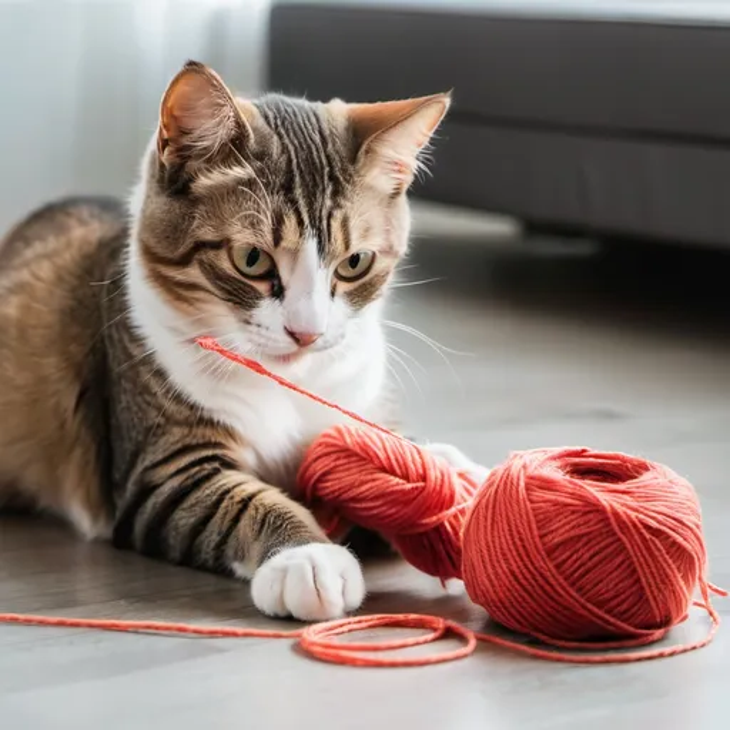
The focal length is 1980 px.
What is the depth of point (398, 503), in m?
0.721
